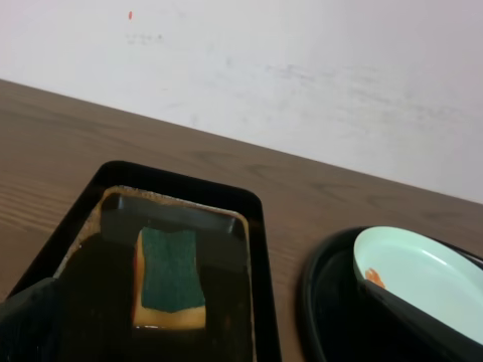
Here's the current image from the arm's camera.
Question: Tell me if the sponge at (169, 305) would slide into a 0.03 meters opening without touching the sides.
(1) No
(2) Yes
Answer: (1) No

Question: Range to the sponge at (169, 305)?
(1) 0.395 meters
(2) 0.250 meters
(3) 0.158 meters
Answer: (2) 0.250 meters

